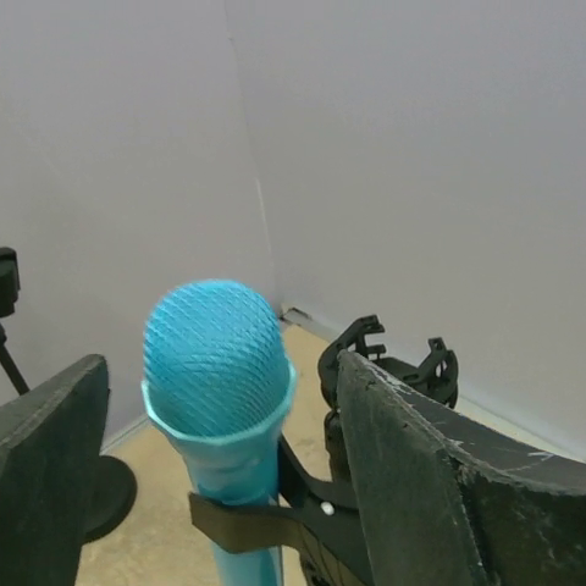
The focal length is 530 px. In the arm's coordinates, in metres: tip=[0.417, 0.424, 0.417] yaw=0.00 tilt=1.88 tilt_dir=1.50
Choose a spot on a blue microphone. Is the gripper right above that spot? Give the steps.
Blue microphone: at (217, 387)
Spot straight below the gripper: (225, 414)
Gap right in the image ~ 0.000 m
Gap up in the image ~ 0.005 m
Image right, in the arm's axes = (cos(yaw), sin(yaw)) = (cos(0.00), sin(0.00)) = (1.000, 0.000)
Image up, in the arm's axes = (-sin(yaw), cos(yaw)) = (0.000, 1.000)
Move = gap right * image right + gap up * image up = 0.000 * (1.000, 0.000) + 0.005 * (0.000, 1.000) = (0.000, 0.005) m
Target = tip + move = (0.417, 0.424) + (0.000, 0.005) = (0.417, 0.429) m
Length of the move = sqrt(0.000**2 + 0.005**2) = 0.005 m
Lined up (within 0.02 m)? 0.005 < 0.02, so yes
